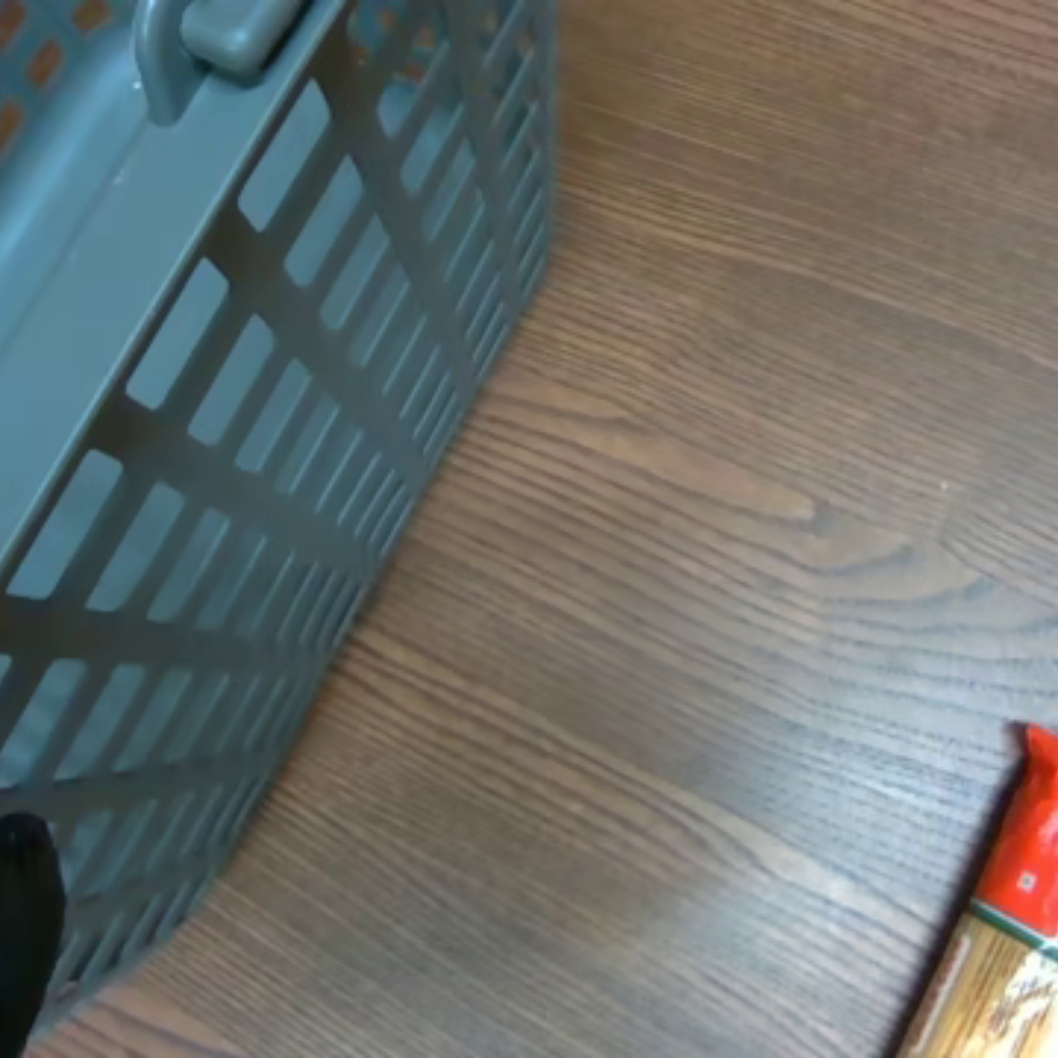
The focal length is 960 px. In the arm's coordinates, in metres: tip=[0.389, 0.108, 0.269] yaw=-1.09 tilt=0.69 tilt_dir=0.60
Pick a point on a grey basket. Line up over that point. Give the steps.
Grey basket: at (66, 292)
Going straight down, the gripper lands at: (616, 786)
Offset right in the picture: about -0.072 m
Offset up in the picture: about 0.076 m
Picture right, in the arm's axes = (cos(yaw), sin(yaw)) = (cos(-1.09), sin(-1.09)) = (0.462, -0.887)
Picture up, in the arm's axes = (-sin(yaw), cos(yaw)) = (0.887, 0.462)
Move = offset right * picture right + offset up * picture up = -0.072 * (0.462, -0.887) + 0.076 * (0.887, 0.462) = (0.034, 0.099) m
New position = tip + move = (0.389, 0.108) + (0.034, 0.099) = (0.423, 0.207) m
Distance to move = sqrt(0.034^2 + 0.099^2) = 0.105 m
Lined up already (within 0.02 m)? 0.105 >= 0.02, so no
